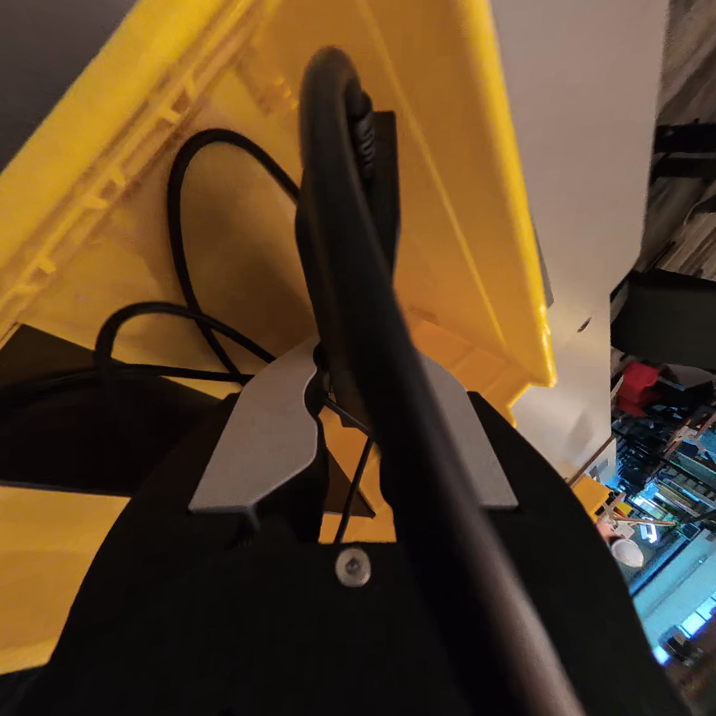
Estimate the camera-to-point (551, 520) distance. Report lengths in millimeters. 61 millimetres
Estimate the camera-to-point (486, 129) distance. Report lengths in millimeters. 81 millimetres
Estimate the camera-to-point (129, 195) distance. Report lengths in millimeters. 118 millimetres
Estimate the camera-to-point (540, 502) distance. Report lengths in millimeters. 64 millimetres
